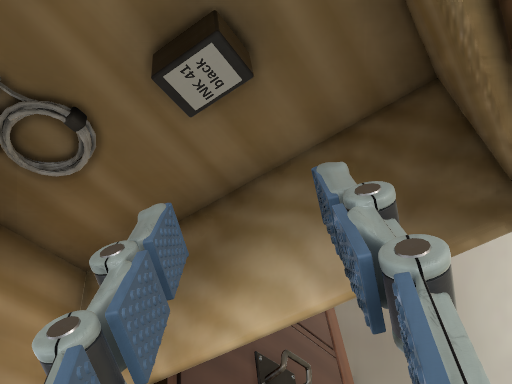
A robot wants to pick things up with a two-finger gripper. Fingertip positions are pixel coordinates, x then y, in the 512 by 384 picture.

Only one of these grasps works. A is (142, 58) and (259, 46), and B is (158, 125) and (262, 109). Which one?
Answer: A

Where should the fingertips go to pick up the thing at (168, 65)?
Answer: [[159, 19], [248, 86]]

